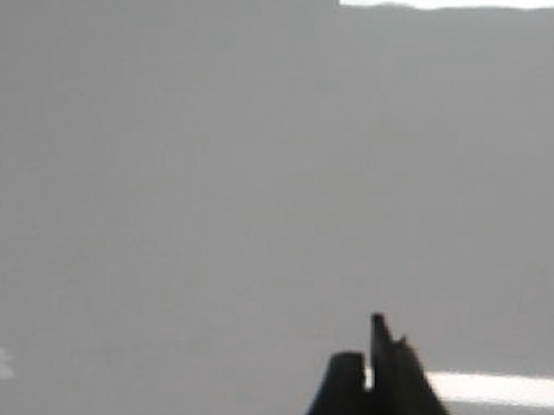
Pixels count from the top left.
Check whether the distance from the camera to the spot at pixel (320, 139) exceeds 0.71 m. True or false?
false

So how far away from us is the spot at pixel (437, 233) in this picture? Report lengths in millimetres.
431 mm

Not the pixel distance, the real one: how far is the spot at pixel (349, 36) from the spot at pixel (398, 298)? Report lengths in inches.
6.1 in

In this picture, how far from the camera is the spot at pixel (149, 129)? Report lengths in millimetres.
471 mm

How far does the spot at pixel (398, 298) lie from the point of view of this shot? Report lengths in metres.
0.428 m

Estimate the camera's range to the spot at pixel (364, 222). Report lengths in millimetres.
439 mm

